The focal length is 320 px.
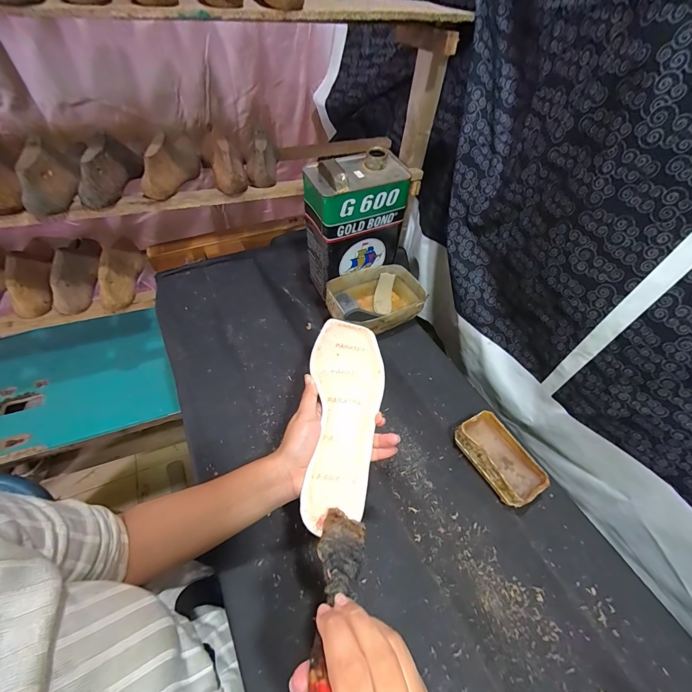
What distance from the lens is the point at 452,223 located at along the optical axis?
2.263 ft

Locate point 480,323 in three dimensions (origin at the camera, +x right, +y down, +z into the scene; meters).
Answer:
(0.298, -0.050, 0.706)

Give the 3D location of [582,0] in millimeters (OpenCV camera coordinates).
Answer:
(309, -451, 417)

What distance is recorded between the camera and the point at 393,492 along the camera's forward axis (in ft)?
1.51

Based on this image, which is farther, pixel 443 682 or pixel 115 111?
pixel 115 111

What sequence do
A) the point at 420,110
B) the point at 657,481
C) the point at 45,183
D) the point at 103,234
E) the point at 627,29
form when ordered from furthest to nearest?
1. the point at 103,234
2. the point at 420,110
3. the point at 657,481
4. the point at 45,183
5. the point at 627,29

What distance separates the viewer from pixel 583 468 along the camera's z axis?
2.117 ft

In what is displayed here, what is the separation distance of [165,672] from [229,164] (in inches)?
24.63

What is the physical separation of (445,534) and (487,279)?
0.50 metres

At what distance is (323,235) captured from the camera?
55.4 cm

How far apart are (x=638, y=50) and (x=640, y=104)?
0.06 meters

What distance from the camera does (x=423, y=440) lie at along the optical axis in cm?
52.4

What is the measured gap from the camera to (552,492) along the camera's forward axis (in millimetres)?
465

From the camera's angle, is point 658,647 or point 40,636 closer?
point 40,636

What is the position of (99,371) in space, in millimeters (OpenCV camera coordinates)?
(-625, 66, 811)

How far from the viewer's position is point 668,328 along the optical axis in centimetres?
43.3

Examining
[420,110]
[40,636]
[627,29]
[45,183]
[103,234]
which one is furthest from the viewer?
[103,234]

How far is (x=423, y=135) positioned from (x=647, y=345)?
1.918ft

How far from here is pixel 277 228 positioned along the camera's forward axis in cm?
80.6

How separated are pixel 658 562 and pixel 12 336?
1551 millimetres

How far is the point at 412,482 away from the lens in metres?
0.49

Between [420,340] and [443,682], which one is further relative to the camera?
[420,340]

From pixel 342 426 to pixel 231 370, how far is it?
0.29 meters
